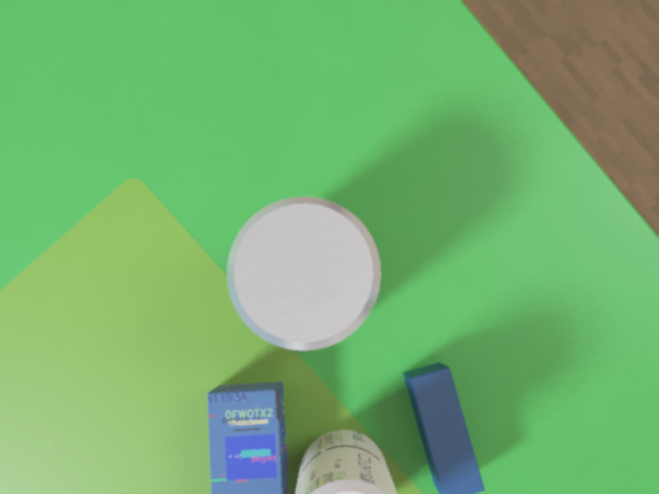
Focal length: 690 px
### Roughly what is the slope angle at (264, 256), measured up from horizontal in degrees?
0

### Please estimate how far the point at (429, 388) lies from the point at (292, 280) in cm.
11.9

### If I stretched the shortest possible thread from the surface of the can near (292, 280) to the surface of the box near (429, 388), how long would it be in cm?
4.4

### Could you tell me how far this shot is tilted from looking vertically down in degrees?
5

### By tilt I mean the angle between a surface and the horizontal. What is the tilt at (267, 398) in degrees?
0

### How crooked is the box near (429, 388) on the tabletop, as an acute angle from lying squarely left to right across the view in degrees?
75

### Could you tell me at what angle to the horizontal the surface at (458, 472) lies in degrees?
0

